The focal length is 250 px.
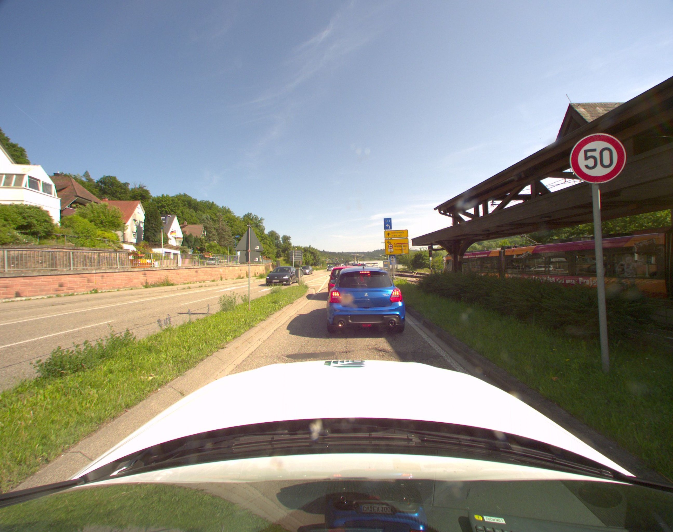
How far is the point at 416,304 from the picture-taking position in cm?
819

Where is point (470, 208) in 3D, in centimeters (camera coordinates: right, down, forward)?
(607, -260, 1185)

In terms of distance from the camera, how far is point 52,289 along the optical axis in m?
12.4

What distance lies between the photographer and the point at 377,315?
5.24m

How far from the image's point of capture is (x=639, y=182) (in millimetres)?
3766

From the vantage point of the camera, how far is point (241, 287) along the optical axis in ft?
62.1

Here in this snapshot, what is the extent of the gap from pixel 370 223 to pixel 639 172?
15.9 meters

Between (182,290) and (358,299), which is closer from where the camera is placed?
(358,299)

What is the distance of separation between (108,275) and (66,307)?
573 centimetres

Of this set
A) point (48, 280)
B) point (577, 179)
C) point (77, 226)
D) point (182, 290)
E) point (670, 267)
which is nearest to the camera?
point (577, 179)

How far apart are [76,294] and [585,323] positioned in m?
20.3

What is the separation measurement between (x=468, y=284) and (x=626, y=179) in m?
4.39

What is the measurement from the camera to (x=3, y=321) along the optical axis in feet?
24.5

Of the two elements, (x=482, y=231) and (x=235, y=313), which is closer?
(x=235, y=313)

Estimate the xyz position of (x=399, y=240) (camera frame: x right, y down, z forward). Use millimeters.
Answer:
(4470, -1806, 19209)

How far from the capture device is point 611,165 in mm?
3066

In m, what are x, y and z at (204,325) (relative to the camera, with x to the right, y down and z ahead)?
(-3.09, 1.36, 5.72)

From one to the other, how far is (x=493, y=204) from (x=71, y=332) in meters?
16.8

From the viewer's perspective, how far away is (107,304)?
10.8 metres

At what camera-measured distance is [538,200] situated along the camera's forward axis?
19.5 feet

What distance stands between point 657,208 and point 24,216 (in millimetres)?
30750

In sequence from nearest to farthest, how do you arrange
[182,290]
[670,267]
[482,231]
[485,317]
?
[485,317] < [482,231] < [670,267] < [182,290]

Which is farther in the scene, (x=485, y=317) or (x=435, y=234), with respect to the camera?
(x=435, y=234)
